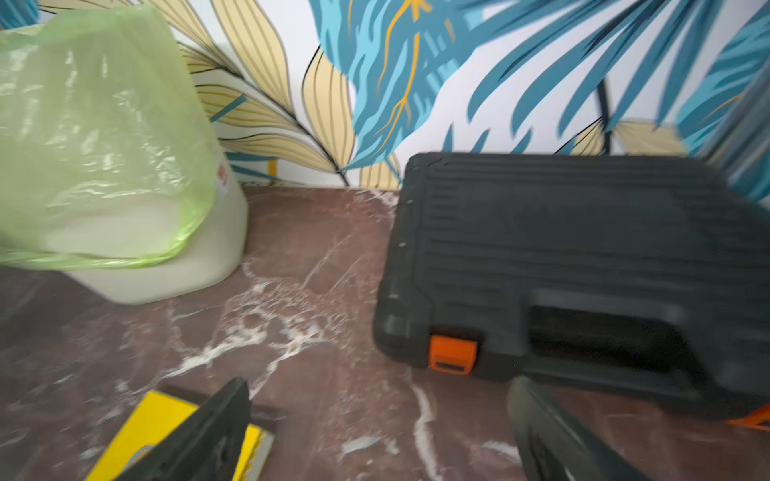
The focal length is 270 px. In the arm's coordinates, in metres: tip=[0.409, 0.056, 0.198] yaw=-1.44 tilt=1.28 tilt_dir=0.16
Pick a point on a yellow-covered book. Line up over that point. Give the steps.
Yellow-covered book: pixel (161, 411)
Spot straight below the gripper: (402, 476)
Gap right in the picture ≈ -0.227 m
Gap up in the picture ≈ 0.043 m
Picture right, in the arm's axes = (cos(yaw), sin(yaw)) = (cos(-1.44), sin(-1.44)) = (0.130, -0.991)
Picture up, in the arm's axes = (-sin(yaw), cos(yaw)) = (0.991, 0.130)
Move = gap right × picture right + gap up × picture up = -0.227 × (0.130, -0.991) + 0.043 × (0.991, 0.130) = (0.013, 0.231) m
Goal = tip + move = (0.409, 0.056) + (0.013, 0.231) = (0.422, 0.287) m
Distance to move = √(0.013² + 0.231²) = 0.231 m
Lined up already (within 0.02 m)? 0.231 ≥ 0.02, so no
